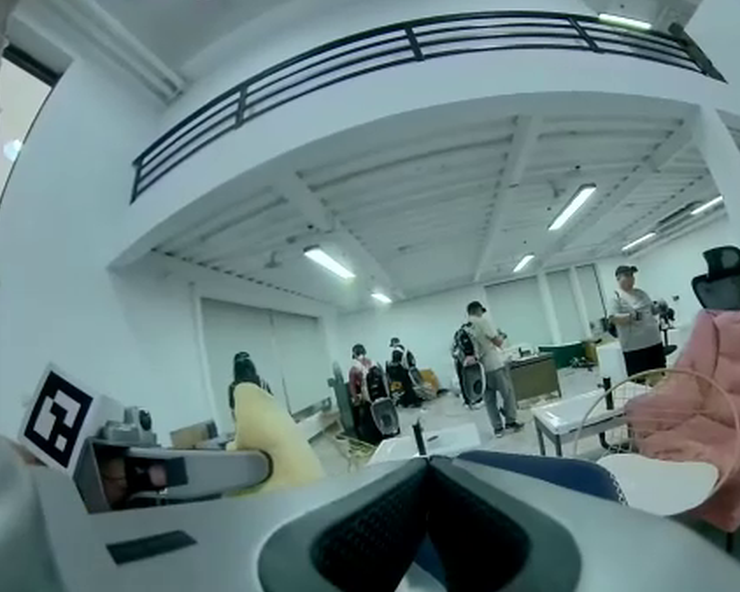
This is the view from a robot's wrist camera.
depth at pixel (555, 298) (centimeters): 451
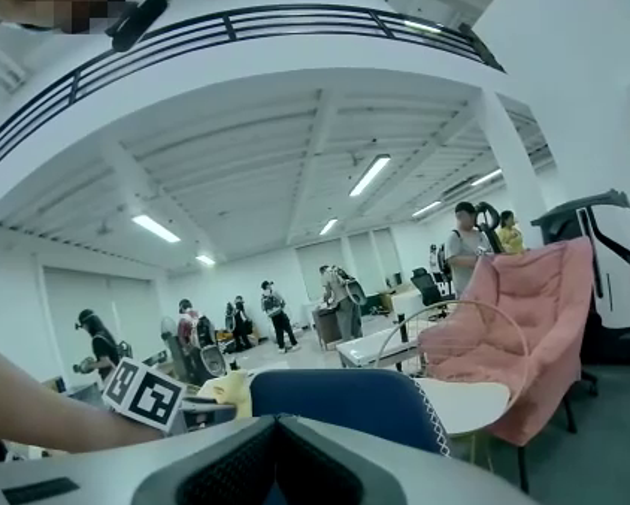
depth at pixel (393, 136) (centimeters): 300
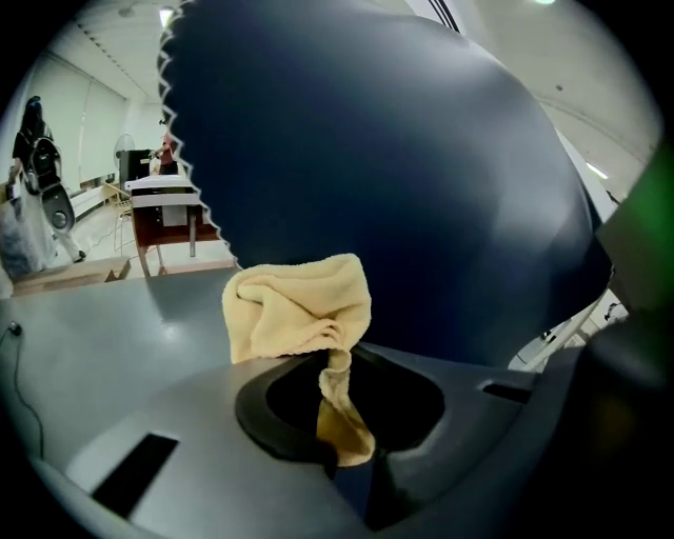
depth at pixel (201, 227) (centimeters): 84
